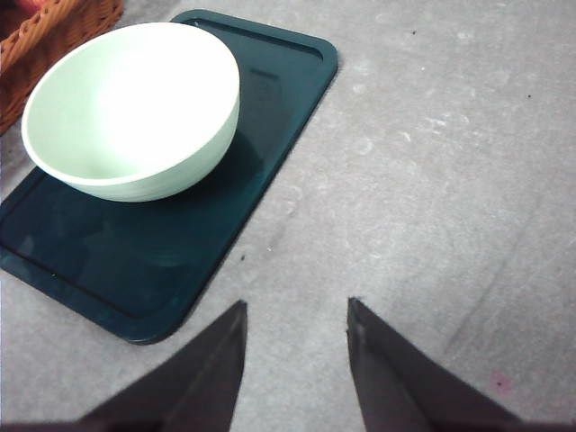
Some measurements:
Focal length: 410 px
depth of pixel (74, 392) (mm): 226
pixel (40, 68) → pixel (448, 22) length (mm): 336
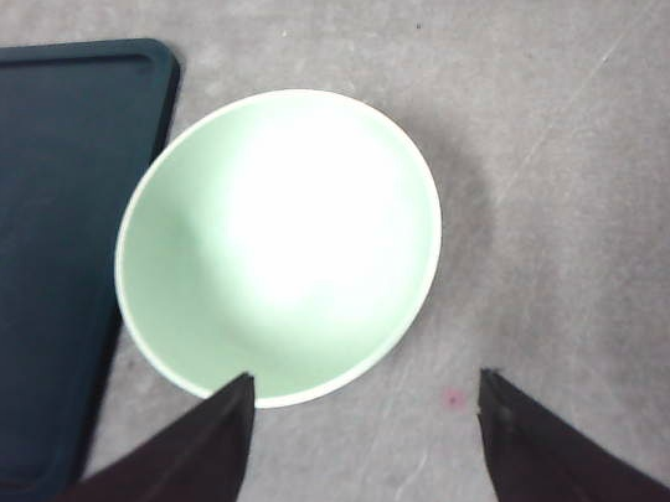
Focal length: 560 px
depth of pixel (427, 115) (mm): 293
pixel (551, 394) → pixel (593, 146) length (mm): 120
